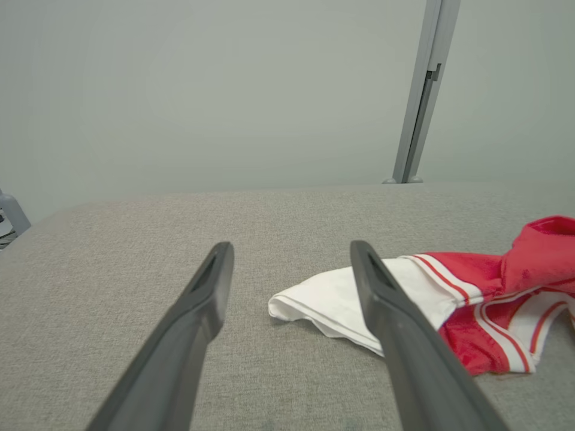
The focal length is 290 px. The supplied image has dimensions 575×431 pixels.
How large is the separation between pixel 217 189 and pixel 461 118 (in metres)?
0.62

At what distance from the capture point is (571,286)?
0.19m

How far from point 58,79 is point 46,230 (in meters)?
0.41

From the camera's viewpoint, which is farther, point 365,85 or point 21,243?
point 365,85

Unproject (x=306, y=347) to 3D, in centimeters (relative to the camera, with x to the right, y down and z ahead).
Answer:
(1.4, 9.7, 20.8)

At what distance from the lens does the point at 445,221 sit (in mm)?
341

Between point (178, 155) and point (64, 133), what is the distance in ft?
0.82

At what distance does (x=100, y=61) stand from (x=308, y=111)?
1.418 feet

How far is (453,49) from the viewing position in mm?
610

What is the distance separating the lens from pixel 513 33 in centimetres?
59.2

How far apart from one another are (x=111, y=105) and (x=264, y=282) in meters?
0.59

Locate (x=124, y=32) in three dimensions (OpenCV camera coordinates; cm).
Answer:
(-31.1, -35.1, 57.2)

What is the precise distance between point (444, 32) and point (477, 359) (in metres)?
0.66

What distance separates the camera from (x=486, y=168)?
0.76 metres

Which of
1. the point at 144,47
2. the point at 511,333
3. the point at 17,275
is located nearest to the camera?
the point at 511,333

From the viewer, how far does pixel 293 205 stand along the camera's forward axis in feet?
1.27

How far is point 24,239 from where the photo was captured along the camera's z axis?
36.4cm

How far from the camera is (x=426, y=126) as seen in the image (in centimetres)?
69.6

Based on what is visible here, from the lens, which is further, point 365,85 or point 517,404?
point 365,85

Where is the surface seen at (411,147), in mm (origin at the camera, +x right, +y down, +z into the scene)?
(312, -171, 727)

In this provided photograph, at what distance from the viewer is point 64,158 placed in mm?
693

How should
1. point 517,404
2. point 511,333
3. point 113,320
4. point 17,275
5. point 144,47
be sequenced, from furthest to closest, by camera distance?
point 144,47 > point 17,275 > point 113,320 > point 511,333 > point 517,404

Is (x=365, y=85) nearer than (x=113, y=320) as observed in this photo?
No
